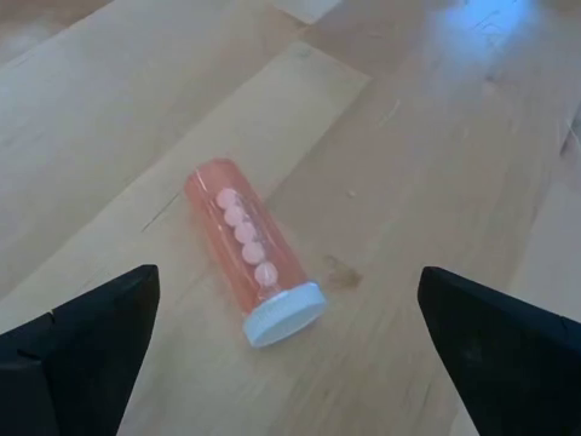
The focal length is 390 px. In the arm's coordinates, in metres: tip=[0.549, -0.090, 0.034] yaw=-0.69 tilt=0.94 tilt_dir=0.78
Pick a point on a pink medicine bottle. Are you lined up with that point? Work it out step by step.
Pink medicine bottle: pixel (282, 302)
Where the gripper would land if lowered vertically: (279, 308)
Offset right in the picture ≈ 0.002 m
Offset up in the picture ≈ 0.003 m
Picture right, in the arm's axes = (cos(yaw), sin(yaw)) = (cos(-0.69), sin(-0.69)) = (0.771, -0.637)
Picture up, in the arm's axes = (-sin(yaw), cos(yaw)) = (0.637, 0.771)
Move = offset right × picture right + offset up × picture up = 0.002 × (0.771, -0.637) + 0.003 × (0.637, 0.771) = (0.003, 0.001) m
Goal = tip + move = (0.549, -0.090) + (0.003, 0.001) = (0.552, -0.089) m
Length of the move = √(0.003² + 0.001²) = 0.003 m
Lined up (within 0.02 m)? 0.003 < 0.02, so yes
